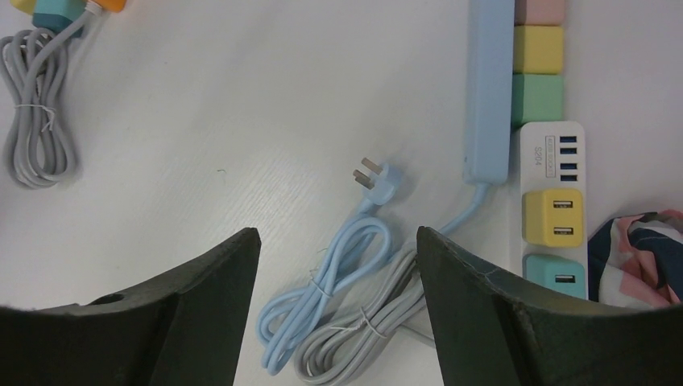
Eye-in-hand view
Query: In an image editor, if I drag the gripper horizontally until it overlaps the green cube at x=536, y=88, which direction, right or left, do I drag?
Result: right
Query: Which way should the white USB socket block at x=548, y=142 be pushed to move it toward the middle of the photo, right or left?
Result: left
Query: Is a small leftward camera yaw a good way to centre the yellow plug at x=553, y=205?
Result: no
